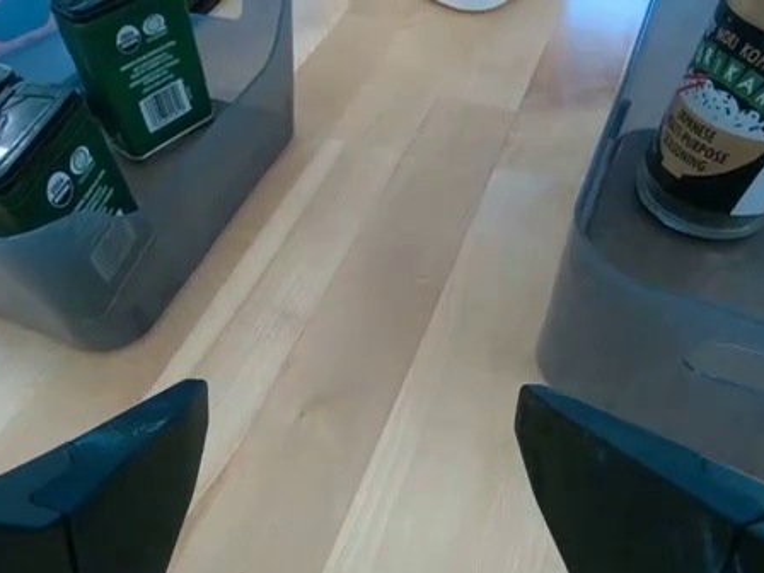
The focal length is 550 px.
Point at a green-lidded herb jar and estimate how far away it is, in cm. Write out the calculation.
Pixel: (130, 43)
Endpoints: (83, 85), (197, 47)
Size in pixels = √((197 - 83)² + (85 - 47)²) = 120 px
True size ≈ 5.9 cm
Distance = focal length × true size / size in pixels = 550 × 5.9 / 120 = 27.0 cm
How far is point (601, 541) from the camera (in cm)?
8.1
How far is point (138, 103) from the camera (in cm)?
28.1
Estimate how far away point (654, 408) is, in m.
0.183
